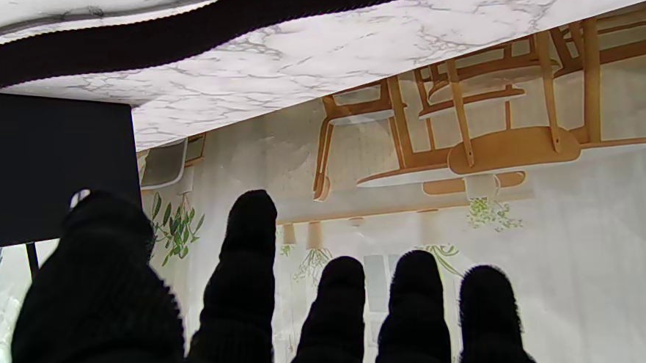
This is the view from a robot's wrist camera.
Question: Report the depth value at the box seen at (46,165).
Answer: 400 millimeters.

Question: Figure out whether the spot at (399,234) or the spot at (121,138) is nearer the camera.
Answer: The spot at (121,138).

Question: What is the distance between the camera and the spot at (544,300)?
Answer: 569 millimeters.

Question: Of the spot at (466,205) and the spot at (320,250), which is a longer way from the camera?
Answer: The spot at (320,250).

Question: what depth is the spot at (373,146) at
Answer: 701 millimeters.

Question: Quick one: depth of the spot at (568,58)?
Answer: 586 millimeters.

